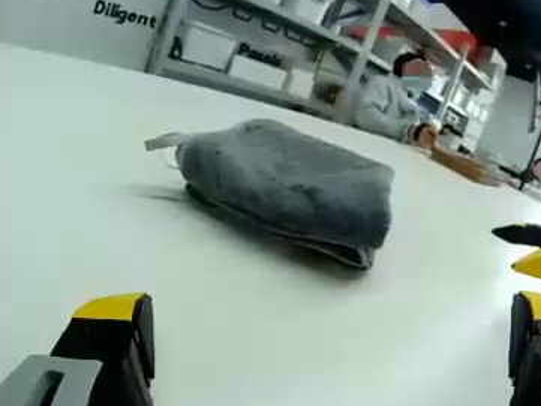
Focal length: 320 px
| Euclidean distance the grey towel near column 286, row 189 to the spot at column 113, row 191 | 137mm |
| the spot at column 309, row 277 vs the spot at column 146, row 306 nearer | the spot at column 146, row 306 |
| the grey towel near column 286, row 189/the spot at column 327, row 334 closer to camera | the spot at column 327, row 334 |
| sensor-to-spot at column 209, row 68 distance | 2087mm |
| farther one between the spot at column 92, row 153 and the spot at column 113, row 191 | the spot at column 92, row 153 |
| the spot at column 156, row 144 distance to camera | 241mm |
| distance from the spot at column 156, row 144 to the spot at column 309, row 277 | 154mm |
